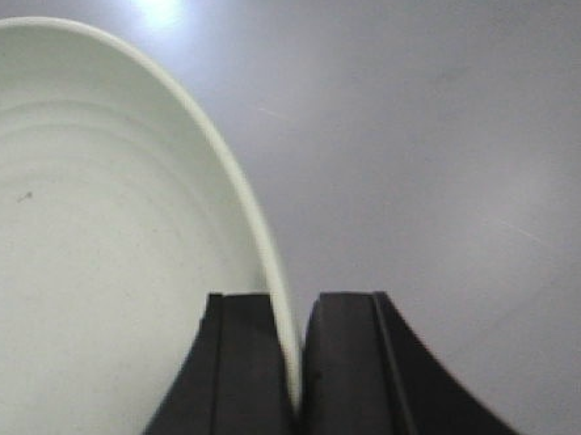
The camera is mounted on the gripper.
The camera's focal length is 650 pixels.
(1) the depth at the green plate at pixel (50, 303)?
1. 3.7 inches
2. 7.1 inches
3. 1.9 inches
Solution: 2
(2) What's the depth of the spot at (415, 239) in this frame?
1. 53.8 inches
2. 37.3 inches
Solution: 1
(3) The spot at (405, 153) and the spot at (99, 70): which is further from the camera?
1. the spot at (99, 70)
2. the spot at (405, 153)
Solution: 2
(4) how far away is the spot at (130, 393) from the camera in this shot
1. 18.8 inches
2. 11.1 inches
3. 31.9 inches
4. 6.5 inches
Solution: 4
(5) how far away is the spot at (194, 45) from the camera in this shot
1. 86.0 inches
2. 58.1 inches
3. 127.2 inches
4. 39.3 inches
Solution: 1
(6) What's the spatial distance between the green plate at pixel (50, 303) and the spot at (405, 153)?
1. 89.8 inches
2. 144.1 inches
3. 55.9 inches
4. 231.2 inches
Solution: 3
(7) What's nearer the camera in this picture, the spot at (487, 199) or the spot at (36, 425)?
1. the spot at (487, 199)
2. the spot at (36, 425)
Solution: 2
